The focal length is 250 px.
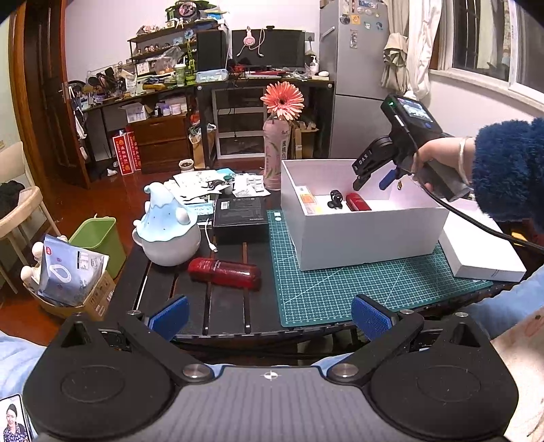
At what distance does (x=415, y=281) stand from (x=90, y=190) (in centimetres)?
235.4

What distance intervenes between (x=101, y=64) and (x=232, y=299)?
99.25 inches

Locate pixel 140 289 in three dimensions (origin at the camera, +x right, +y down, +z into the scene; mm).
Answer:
(-220, 87, 380)

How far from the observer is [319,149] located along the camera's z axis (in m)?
1.956

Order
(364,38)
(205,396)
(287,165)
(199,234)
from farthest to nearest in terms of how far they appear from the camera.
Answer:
(364,38) > (287,165) > (199,234) > (205,396)

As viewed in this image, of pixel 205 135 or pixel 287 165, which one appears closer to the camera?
pixel 287 165

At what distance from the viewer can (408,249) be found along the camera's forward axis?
41.6cm

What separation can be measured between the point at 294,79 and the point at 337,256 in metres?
1.560

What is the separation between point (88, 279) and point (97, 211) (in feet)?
3.567

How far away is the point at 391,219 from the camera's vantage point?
36.8cm

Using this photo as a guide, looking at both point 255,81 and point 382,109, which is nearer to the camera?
point 382,109

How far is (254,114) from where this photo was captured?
1.923m

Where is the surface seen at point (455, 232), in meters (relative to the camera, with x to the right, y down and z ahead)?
(0.442, -0.013, 0.492)

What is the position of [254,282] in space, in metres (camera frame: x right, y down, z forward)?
(-0.026, 0.068, 0.379)

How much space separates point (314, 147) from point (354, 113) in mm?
485

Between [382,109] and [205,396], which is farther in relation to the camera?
[382,109]

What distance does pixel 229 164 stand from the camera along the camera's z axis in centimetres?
203.8

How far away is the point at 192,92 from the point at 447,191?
190.9cm

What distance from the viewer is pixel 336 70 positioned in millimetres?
1424

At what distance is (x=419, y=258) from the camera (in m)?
0.430

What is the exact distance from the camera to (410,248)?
0.415 meters

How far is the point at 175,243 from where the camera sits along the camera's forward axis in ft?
1.247

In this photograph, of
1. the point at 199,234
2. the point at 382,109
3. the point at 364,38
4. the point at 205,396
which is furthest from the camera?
the point at 364,38
